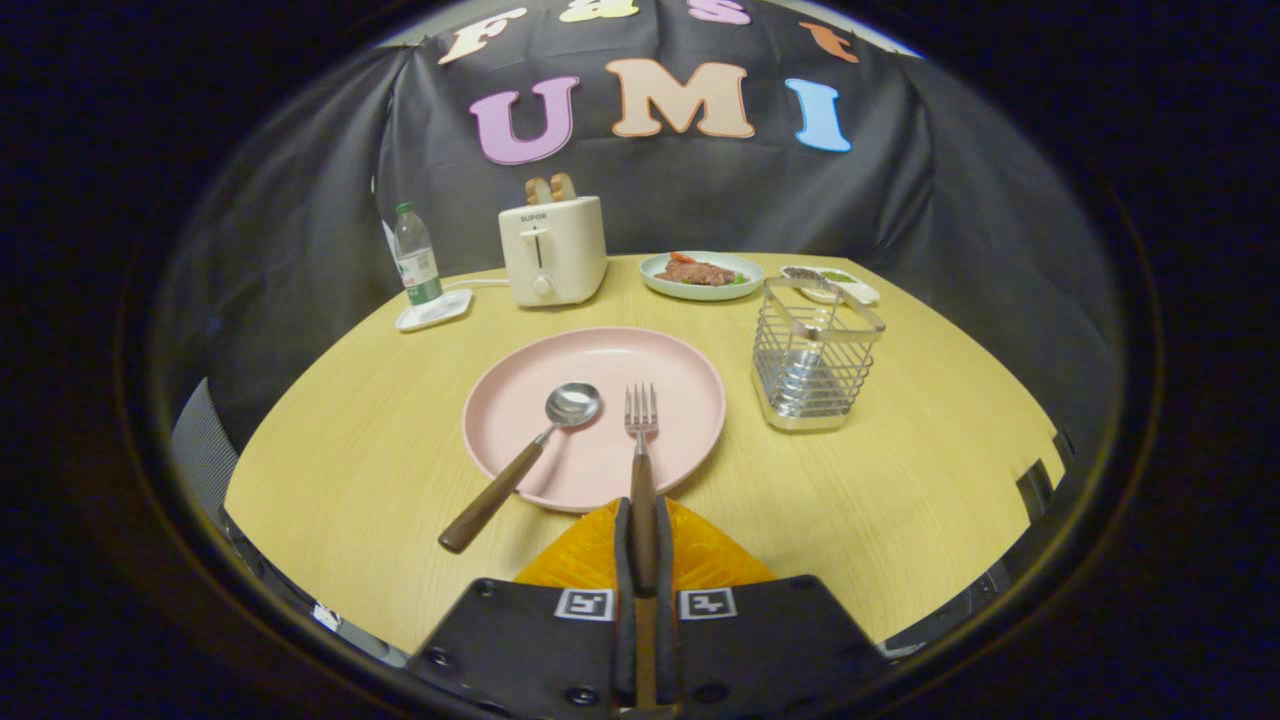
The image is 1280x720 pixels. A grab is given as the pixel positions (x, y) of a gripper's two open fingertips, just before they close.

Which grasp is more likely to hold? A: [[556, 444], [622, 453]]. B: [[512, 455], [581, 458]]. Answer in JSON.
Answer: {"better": "B", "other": "finger_hits_object"}

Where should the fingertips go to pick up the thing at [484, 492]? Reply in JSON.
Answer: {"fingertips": [[501, 466], [577, 474]]}

